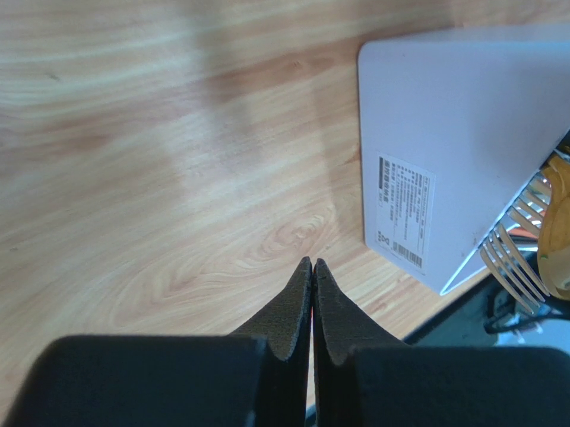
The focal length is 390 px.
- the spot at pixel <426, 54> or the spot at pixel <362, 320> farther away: the spot at pixel <426, 54>
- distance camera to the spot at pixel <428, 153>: 198 millimeters
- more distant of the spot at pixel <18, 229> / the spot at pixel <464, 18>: the spot at pixel <464, 18>
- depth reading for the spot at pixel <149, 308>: 214 millimeters
